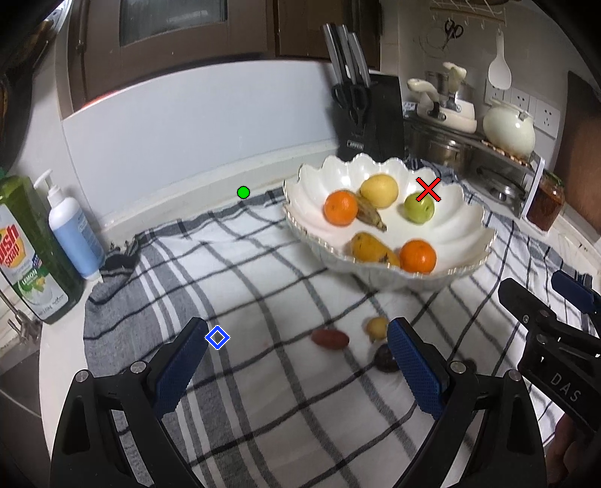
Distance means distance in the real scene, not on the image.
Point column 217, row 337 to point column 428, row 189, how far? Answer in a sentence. It comes to 38.2 cm.
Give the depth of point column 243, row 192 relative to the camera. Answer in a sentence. It's 40.8 cm away.
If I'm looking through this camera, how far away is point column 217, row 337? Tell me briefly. Around 20.7 cm.
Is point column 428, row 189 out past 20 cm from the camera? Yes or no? Yes
